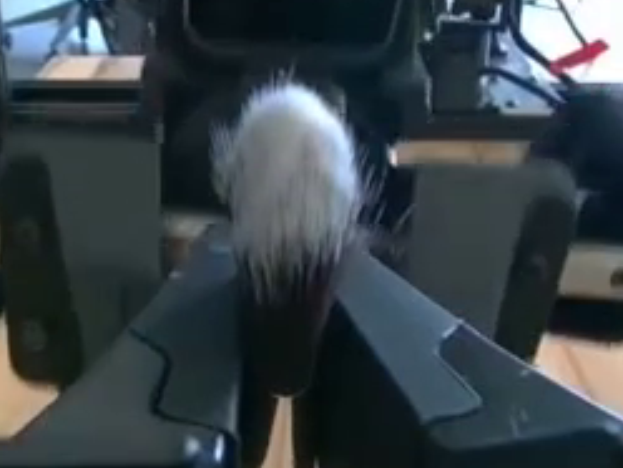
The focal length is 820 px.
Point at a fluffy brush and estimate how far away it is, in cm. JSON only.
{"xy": [290, 184], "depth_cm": 7.2}
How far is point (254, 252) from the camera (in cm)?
7.6
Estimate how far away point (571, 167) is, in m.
0.15
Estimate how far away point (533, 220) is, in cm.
13.8
